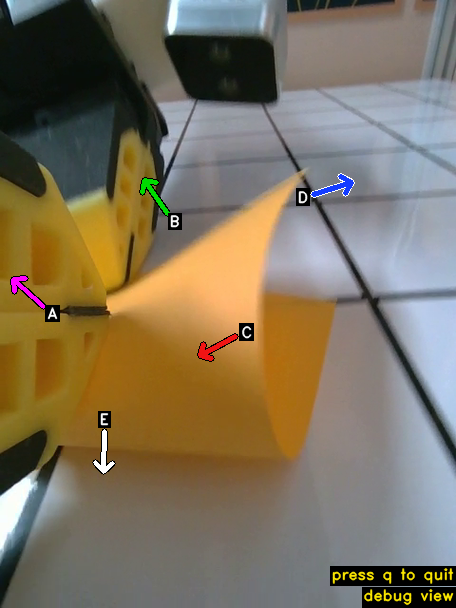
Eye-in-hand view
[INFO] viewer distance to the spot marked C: 98 millimeters
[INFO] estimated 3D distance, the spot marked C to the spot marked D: 194 millimeters
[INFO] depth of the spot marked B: 169 millimeters
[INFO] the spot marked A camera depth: 56 millimeters
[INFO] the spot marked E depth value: 92 millimeters
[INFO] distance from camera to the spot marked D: 244 millimeters
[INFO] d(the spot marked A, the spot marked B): 124 millimeters
